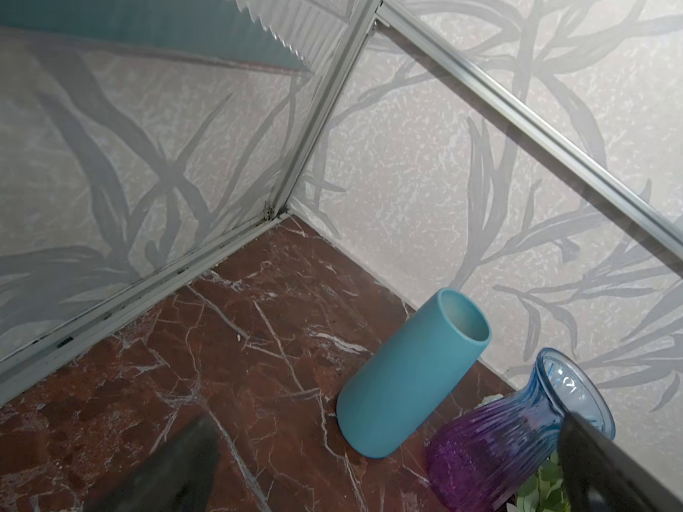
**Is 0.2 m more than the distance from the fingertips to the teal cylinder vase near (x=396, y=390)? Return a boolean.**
False

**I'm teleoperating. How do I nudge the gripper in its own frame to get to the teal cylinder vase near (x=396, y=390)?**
Right 0.015 m, down 0.228 m, forward 0.211 m

